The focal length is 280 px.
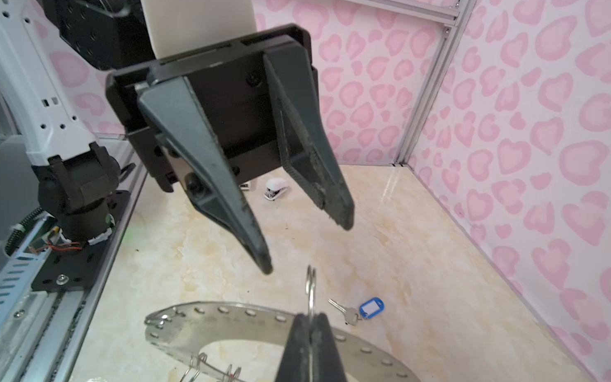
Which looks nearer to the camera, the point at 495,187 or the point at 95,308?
the point at 95,308

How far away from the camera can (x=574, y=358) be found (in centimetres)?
46.9

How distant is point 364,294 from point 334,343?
0.43m

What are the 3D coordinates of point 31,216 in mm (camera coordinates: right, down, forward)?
(-443, 37, 458)

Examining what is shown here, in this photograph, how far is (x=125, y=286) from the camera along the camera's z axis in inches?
16.33

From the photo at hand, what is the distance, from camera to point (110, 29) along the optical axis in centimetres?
18.6

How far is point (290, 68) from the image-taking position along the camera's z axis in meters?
0.12

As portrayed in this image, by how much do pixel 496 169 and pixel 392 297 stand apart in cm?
37.2

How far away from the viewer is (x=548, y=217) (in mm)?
516

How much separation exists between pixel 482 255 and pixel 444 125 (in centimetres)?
33.2

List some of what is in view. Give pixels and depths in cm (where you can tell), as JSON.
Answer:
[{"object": "blue-tag key", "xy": [370, 307], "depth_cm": 46.0}, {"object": "small split ring", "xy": [311, 291]}]

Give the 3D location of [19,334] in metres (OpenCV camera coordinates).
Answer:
(-0.342, 0.159, 0.347)

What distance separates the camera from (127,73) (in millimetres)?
124

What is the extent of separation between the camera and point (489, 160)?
0.63 m

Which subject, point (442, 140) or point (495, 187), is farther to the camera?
point (442, 140)

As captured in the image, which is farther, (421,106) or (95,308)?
(421,106)

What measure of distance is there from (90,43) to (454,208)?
768 mm

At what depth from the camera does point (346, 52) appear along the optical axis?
699mm
